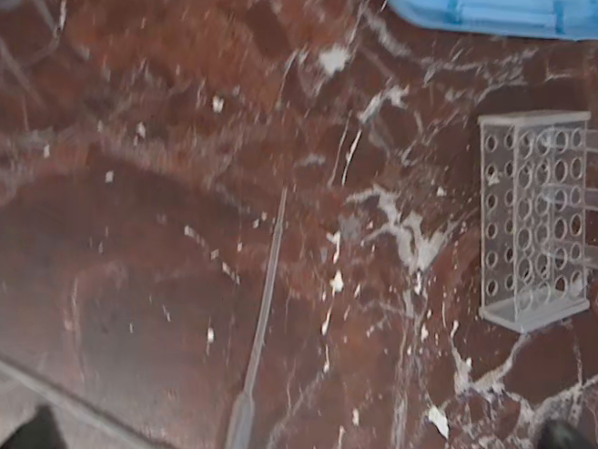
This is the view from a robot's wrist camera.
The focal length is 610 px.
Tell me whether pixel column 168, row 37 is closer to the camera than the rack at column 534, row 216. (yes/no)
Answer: Yes
